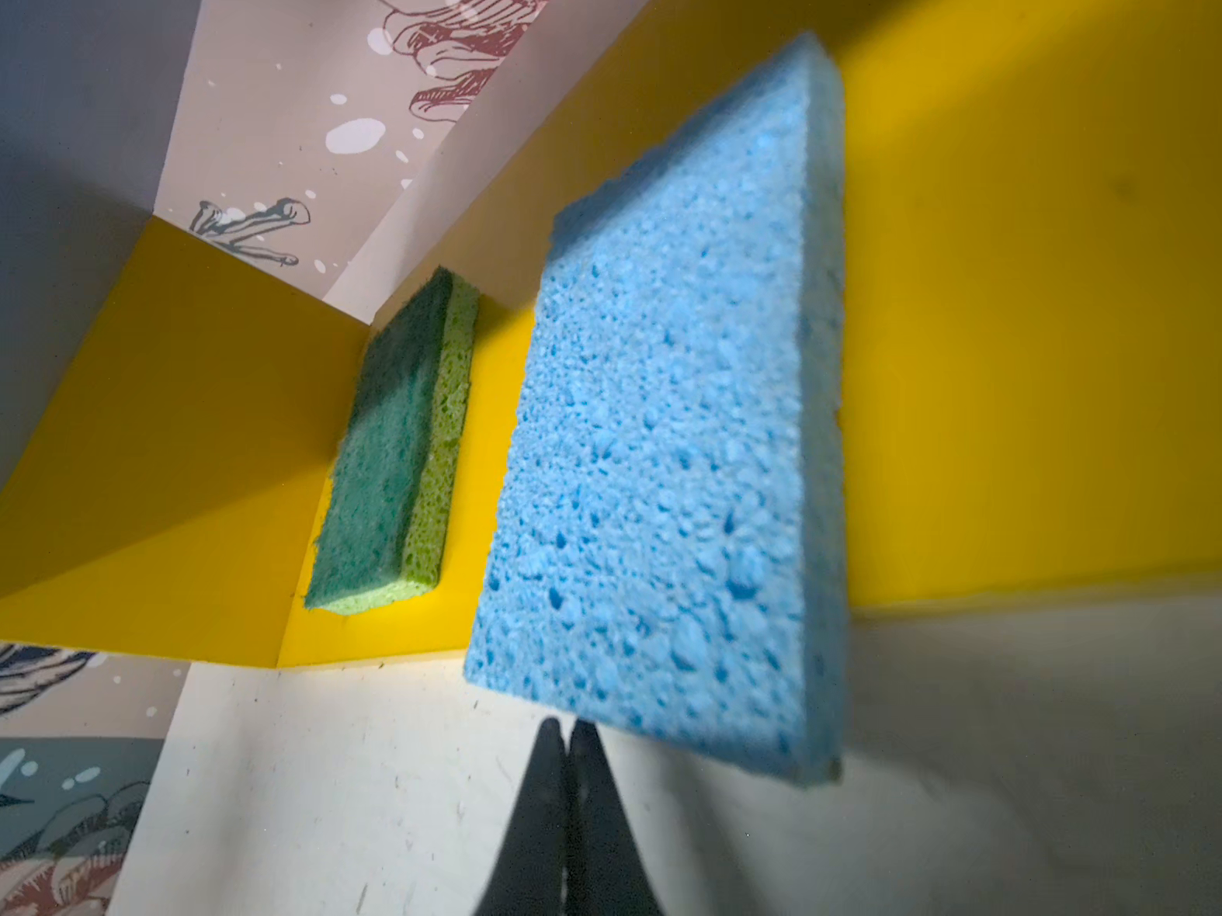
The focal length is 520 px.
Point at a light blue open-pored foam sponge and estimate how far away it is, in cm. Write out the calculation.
Location: (664, 613)
Edges: (647, 734), (780, 54)
Size in the image = sqrt((780 - 647)**2 + (734 - 54)**2) = 693 px
Real size ~ 11.9 cm
Depth = focal length * real size / size in the image = 520 * 11.9 / 693 = 8.9 cm
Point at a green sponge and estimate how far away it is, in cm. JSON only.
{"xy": [379, 549], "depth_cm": 16.0}
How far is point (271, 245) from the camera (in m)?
0.593
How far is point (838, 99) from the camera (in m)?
0.102
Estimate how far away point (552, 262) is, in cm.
14.5
